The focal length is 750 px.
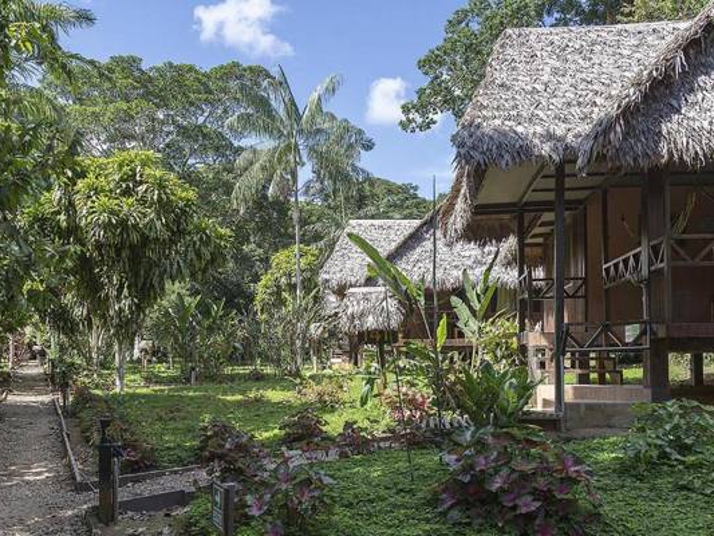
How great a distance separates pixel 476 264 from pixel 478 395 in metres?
13.2

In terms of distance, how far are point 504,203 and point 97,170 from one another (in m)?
7.69

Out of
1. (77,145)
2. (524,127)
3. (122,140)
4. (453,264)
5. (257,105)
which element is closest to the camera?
(77,145)

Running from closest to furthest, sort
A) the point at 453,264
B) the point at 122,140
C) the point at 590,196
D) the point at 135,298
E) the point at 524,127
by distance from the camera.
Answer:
the point at 524,127 < the point at 590,196 < the point at 135,298 < the point at 453,264 < the point at 122,140

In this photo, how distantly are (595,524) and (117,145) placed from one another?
30.3m

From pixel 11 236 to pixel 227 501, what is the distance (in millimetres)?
2388

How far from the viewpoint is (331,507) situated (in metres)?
4.43

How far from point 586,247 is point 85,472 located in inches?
311

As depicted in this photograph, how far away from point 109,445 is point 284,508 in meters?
1.94

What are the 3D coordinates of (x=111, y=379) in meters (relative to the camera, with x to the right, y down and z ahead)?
(-6.65, 3.03, 20.11)

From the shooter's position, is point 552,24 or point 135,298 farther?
point 552,24

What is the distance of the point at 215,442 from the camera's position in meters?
6.82

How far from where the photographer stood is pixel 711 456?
5.74 metres

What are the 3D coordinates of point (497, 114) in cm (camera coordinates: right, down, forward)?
(160, -174, 851)

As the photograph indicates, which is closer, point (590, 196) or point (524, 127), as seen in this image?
point (524, 127)

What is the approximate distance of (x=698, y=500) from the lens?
5060 millimetres

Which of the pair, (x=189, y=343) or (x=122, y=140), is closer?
(x=189, y=343)

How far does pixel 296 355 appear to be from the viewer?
2157 cm

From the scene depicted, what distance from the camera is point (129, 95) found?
1278 inches

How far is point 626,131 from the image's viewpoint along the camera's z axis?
7.75 metres

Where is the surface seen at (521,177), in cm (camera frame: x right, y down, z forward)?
(222, -122, 1009)

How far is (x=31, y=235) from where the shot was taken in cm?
545

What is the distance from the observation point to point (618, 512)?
186 inches
